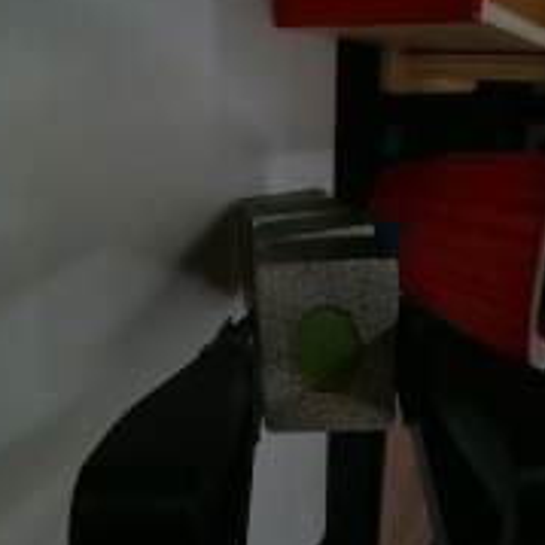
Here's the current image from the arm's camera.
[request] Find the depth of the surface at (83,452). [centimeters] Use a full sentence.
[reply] The image puts the surface at (83,452) at a depth of 17.4 centimeters.
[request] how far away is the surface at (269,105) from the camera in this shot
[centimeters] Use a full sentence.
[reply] The surface at (269,105) lies at roughly 21.9 centimeters from the camera.
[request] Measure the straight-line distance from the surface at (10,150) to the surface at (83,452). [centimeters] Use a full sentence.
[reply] The straight-line distance between the surface at (10,150) and the surface at (83,452) is 8.2 centimeters.
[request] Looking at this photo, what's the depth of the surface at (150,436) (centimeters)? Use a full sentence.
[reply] From where the picture was taken, the surface at (150,436) is about 8.1 centimeters away.
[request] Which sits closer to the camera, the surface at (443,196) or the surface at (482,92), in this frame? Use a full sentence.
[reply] Between the surface at (443,196) and the surface at (482,92), the one that comes first in depth is the surface at (443,196).
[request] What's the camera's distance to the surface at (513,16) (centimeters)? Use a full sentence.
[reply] The z-distance from the camera to the surface at (513,16) is 16.9 centimeters.
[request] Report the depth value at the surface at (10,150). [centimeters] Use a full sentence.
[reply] In camera coordinates, the surface at (10,150) has a depth of 14.1 centimeters.
